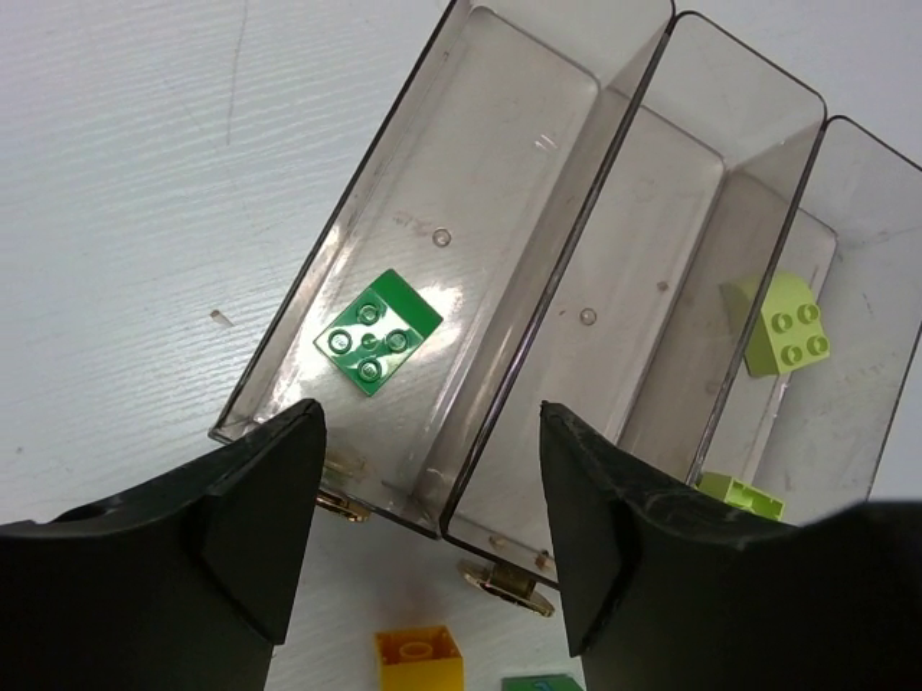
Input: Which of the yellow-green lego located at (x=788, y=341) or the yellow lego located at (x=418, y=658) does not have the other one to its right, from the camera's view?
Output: The yellow-green lego
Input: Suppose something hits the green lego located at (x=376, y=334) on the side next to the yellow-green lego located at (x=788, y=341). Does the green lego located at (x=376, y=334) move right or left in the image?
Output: Left
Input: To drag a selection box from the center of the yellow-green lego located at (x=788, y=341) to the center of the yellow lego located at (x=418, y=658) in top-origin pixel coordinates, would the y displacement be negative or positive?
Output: Positive
